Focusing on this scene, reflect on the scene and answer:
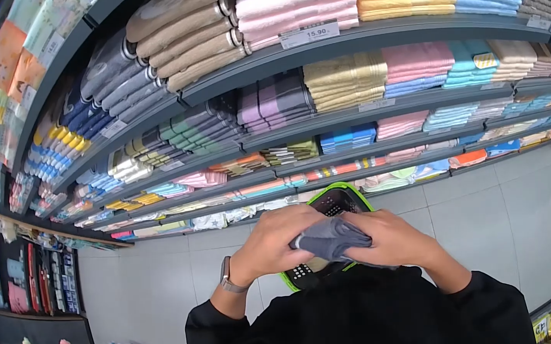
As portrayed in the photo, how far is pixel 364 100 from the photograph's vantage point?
56.6 centimetres

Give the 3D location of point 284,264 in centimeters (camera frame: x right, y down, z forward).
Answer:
(0.9, 11.7, 28.2)

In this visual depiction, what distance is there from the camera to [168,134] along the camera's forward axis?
0.571 metres

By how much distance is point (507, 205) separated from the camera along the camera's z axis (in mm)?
960

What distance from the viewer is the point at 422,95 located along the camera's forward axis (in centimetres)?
53.9

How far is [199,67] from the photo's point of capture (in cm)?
40.5

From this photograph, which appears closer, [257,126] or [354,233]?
[354,233]

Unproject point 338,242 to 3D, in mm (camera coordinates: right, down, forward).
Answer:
(68, 78, 248)

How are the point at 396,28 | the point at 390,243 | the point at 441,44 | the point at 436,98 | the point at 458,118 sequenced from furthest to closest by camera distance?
the point at 458,118 → the point at 436,98 → the point at 441,44 → the point at 396,28 → the point at 390,243

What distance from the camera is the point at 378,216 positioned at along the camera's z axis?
0.919 feet

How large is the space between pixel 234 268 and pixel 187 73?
0.357 m

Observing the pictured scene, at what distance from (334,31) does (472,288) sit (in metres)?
0.496

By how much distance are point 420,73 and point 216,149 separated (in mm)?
608

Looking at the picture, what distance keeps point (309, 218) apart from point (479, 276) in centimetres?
32.7

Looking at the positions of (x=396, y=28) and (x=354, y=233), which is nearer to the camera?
(x=354, y=233)

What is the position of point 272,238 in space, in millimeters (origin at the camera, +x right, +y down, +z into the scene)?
(-5, 78, 273)

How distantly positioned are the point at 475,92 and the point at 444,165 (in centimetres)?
73.7

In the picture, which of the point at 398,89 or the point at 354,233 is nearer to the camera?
the point at 354,233

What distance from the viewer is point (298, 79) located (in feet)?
1.846

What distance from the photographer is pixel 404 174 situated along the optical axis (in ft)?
3.707

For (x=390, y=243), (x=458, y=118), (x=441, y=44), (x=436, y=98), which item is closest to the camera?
(x=390, y=243)

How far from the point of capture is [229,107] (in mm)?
593

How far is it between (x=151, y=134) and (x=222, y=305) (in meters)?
0.503
